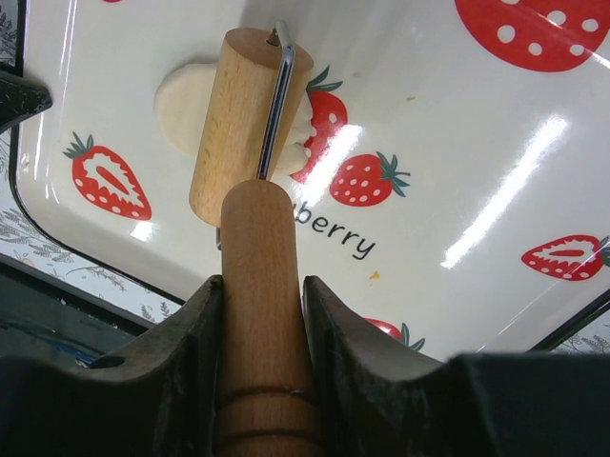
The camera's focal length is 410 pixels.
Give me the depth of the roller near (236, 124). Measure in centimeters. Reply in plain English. The roller near (236, 124) is at a depth of 17.9 centimeters.
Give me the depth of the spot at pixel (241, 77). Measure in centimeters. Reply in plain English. The spot at pixel (241, 77) is at a depth of 16.7 centimeters.
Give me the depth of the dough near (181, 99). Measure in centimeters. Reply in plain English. The dough near (181, 99) is at a depth of 22.6 centimeters.
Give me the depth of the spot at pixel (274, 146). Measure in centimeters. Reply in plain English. The spot at pixel (274, 146) is at a depth of 18.6 centimeters.
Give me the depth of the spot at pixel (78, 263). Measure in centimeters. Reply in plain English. The spot at pixel (78, 263) is at a depth of 30.9 centimeters.
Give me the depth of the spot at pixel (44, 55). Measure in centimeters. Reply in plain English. The spot at pixel (44, 55) is at a depth of 22.4 centimeters.
